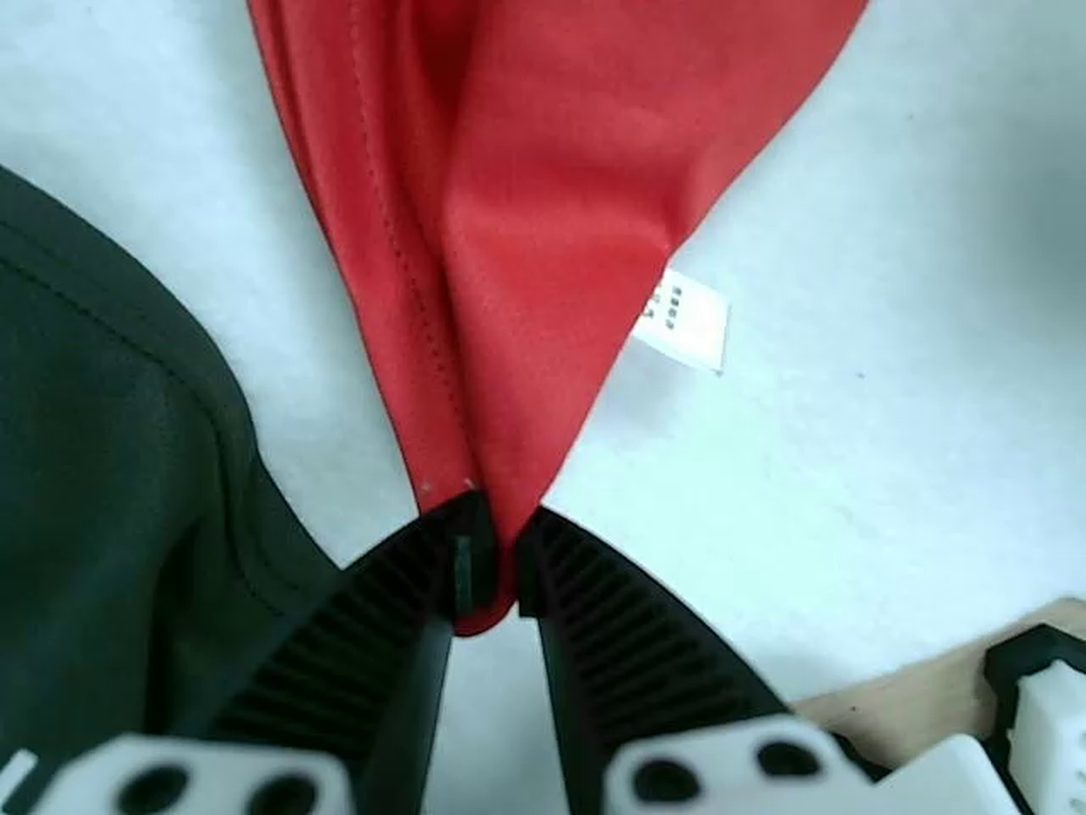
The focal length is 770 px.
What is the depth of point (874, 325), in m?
0.14
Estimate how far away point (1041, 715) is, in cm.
15.7
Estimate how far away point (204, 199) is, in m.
0.14
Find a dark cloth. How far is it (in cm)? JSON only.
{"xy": [102, 511], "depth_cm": 12.3}
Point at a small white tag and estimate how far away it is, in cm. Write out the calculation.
Pixel: (688, 321)
Edges: (672, 359), (709, 289)
Span in pixels = √((709 − 672)² + (359 − 289)²) = 79 px
Real span ≈ 1.4 cm
Distance = focal length × real span / span in pixels = 770 × 1.4 / 79 = 13.6 cm
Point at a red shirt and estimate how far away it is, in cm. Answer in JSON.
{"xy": [543, 170], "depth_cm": 12.2}
